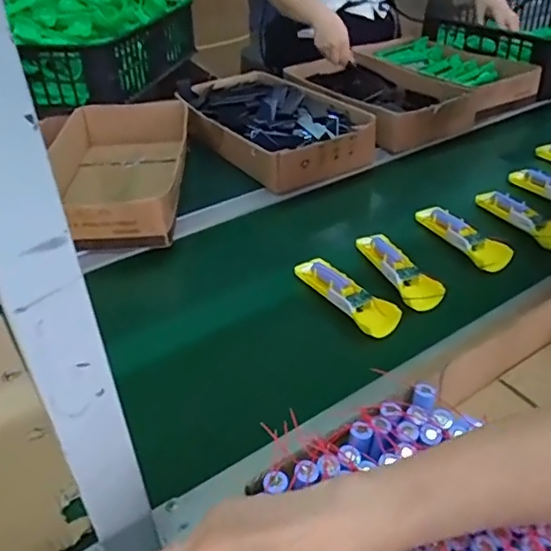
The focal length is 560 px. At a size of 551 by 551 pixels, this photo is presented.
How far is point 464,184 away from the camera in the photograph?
45.61 inches

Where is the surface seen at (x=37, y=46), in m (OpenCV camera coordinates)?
(-0.440, -0.424, 1.035)

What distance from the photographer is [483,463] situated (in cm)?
32.9

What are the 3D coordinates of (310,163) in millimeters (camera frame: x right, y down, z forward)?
(58, -184, 920)

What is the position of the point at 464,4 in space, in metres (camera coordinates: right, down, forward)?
(0.441, -0.634, 1.311)

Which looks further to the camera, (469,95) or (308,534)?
(469,95)

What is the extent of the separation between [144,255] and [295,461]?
0.462 m

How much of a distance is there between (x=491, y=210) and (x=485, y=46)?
0.543 meters

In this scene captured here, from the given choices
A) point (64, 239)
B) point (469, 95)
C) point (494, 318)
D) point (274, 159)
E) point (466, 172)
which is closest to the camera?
point (64, 239)

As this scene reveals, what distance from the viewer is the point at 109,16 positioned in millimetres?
1095

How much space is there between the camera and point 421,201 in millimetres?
1107

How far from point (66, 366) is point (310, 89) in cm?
90.3

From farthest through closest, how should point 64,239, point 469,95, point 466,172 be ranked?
point 466,172 → point 469,95 → point 64,239

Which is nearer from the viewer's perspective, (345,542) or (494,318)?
(345,542)

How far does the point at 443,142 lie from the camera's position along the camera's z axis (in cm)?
105.7

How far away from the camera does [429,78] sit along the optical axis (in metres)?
1.144

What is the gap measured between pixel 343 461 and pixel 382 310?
265 mm

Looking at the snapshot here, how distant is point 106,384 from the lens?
1.120 ft

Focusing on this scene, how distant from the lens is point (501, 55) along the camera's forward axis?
1.199m

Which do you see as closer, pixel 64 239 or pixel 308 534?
pixel 64 239

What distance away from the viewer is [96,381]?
1.101 ft

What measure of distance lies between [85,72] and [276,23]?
0.569 meters
